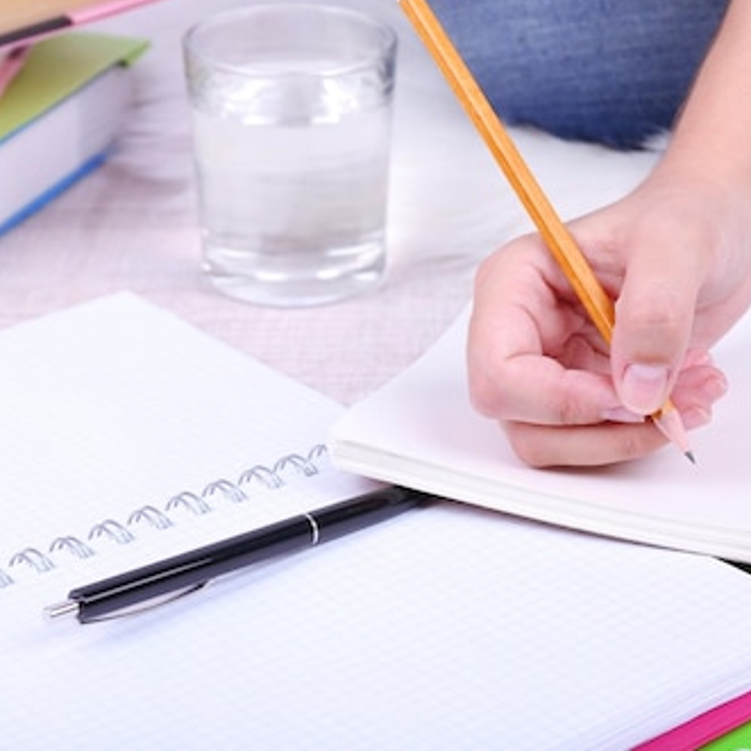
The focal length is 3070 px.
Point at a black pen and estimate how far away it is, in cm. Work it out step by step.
Pixel: (232, 554)
Endpoints: (46, 613), (427, 495)
Size in the image = sqrt((427 - 46)^2 + (613 - 495)^2) = 399 px
Physical size: about 10.7 cm
Depth = focal length * physical size / size in the image = 3070 * 10.7 / 399 = 82.3 cm
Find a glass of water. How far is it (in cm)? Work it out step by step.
Pixel: (291, 150)
Endpoints: (287, 5), (296, 305)
Size in the image = sqrt((296 - 287)^2 + (305 - 5)^2) = 300 px
Physical size: about 10.4 cm
Depth = focal length * physical size / size in the image = 3070 * 10.4 / 300 = 106.4 cm
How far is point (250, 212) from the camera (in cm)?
106.2
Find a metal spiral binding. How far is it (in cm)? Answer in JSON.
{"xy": [98, 534], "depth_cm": 85.4}
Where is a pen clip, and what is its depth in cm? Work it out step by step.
Pixel: (119, 613)
Endpoints: (46, 618), (207, 584)
Size in the image = sqrt((207 - 46)^2 + (618 - 584)^2) = 165 px
Physical size: about 4.3 cm
Depth = focal length * physical size / size in the image = 3070 * 4.3 / 165 = 80.0 cm
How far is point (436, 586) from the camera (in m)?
0.83
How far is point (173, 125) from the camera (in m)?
1.26
